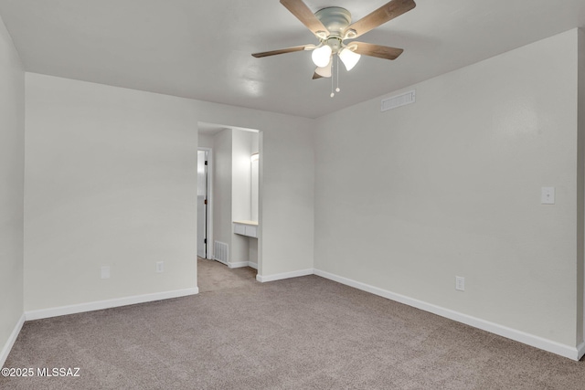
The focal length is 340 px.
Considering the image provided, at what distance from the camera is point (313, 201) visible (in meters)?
5.03

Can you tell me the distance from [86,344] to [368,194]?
3.18 meters

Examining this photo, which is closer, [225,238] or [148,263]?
[148,263]

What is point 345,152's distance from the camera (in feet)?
14.7

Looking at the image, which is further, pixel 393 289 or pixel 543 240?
pixel 393 289

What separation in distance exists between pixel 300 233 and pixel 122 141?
2.60 m

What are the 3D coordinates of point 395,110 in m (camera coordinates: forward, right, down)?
(3.77, 1.15, -0.95)

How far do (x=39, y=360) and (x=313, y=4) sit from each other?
304 centimetres

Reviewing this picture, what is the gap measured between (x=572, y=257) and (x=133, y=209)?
3.97 metres

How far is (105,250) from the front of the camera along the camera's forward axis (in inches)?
138

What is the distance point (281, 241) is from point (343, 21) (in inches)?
124

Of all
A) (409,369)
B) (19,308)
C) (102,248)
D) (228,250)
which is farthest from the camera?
(228,250)

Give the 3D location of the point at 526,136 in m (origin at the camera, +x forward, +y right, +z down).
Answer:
(2.66, 1.85, -0.46)

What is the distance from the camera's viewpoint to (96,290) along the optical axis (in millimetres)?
3465

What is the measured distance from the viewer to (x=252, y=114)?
178 inches

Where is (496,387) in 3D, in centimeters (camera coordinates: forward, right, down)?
(206, 125, 118)

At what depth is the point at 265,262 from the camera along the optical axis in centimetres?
458

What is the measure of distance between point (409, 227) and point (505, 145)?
1227 mm

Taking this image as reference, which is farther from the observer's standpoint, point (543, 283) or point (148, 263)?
point (148, 263)

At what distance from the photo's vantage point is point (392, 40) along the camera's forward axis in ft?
8.38

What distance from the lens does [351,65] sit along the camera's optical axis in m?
2.24

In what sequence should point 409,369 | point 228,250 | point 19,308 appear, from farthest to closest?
point 228,250
point 19,308
point 409,369

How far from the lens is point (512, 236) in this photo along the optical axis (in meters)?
2.74
